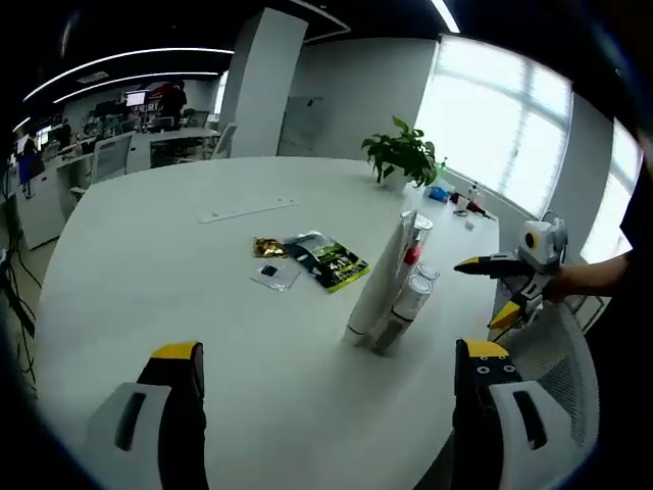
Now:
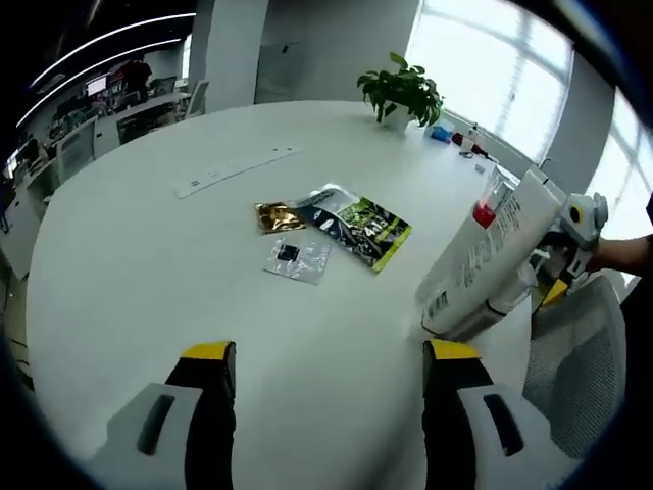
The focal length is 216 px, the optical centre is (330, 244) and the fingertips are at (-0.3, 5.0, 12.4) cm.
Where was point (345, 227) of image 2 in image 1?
[315, 261]
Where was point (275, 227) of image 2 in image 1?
[265, 254]
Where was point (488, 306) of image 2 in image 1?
[393, 312]
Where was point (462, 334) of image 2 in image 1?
[382, 338]
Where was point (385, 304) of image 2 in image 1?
[330, 314]
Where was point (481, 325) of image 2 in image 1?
[393, 328]
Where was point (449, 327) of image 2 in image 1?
[369, 329]
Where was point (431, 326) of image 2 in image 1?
[356, 328]
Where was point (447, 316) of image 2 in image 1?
[367, 321]
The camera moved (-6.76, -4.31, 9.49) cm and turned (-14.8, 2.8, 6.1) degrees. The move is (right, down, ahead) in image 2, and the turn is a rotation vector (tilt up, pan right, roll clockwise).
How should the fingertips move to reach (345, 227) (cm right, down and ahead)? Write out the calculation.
Match in image 1: (315, 261)
Lens distortion: small
Without the rotation = (315, 261) rotated by (14.8, -2.8, -6.1) degrees = (303, 207)
Shift in x = 303 − 345 = -42 px
Pixels from centre = 303 − 330 = -27 px
Depth = (focal length × move right − pixels from centre × move ahead) / shift = (216 × (-6.76) − (-27) × 9.49) / (-42) = (-1460.16 − (-256.23)) / (-42) = -1203.93 / (-42) = 28.7 cm
Right of the camera = (x − centre x) × depth / focal length = (345 − 330) × 28.7 / 216 = 2.0 cm
Down from the camera = (y − centre y) × depth / focal length = (227 − 244) × 28.7 / 216 = -2.3 cm
Offset = (right, down, depth) − fingertips = (2.0, -2.3, 28.7) − (-0.3, 5.0, 12.4) = (2.3, -7.3, 16.3) cm
If I closed now, would that point be between the fingertips? no
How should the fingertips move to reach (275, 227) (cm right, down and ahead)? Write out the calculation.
Match in image 1: (265, 254)
Lens distortion: small
Without the rotation = (265, 254) rotated by (14.8, -2.8, -6.1) degrees = (250, 205)
Shift in x = 250 − 275 = -25 px
Pixels from centre = 250 − 330 = -80 px
Depth = (focal length × move right − pixels from centre × move ahead) / shift = (216 × (-6.76) − (-80) × 9.49) / (-25) = (-1460.16 − (-759.2)) / (-25) = -700.96 / (-25) = 28.0 cm
Right of the camera ≈ -7.3 cm
Down from the camera ≈ -2.3 cm
Offset = (right, down, depth) − fingertips = (-7.3, -2.3, 28.0) − (-0.3, 5.0, 12.4) = (-7.0, -7.3, 15.6) cm
If I closed now, would that point be between the fingertips? no
